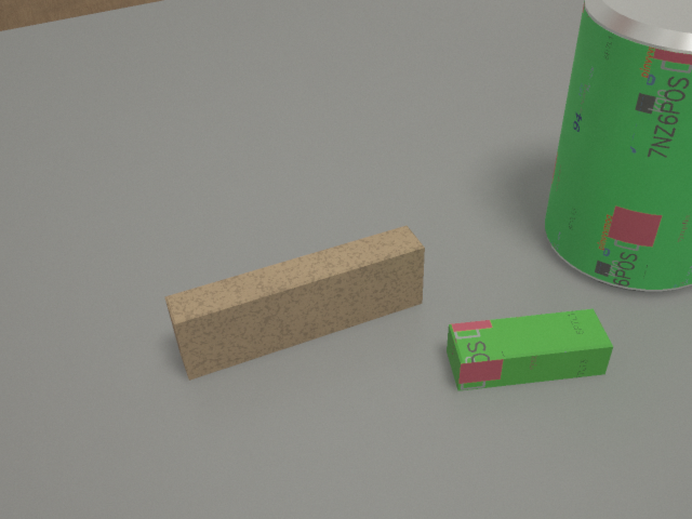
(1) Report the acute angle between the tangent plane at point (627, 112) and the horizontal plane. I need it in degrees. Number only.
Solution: 90
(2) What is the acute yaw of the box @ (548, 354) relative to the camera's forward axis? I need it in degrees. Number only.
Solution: 85
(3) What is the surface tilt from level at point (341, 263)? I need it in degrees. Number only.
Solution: 0
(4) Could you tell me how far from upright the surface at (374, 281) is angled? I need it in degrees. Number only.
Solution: 0
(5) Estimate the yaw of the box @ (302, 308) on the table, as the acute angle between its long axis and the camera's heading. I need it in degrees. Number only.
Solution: 69
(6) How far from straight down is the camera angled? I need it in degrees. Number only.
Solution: 49
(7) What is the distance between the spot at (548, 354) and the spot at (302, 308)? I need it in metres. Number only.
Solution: 0.090
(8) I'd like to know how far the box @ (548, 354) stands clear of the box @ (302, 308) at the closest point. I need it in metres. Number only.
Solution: 0.027
